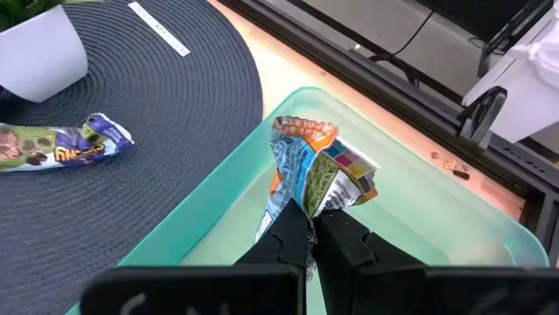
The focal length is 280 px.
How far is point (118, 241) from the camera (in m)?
0.201
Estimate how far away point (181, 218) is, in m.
0.161
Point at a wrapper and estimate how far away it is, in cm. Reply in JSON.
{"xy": [325, 173], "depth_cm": 9.4}
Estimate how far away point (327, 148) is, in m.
0.100
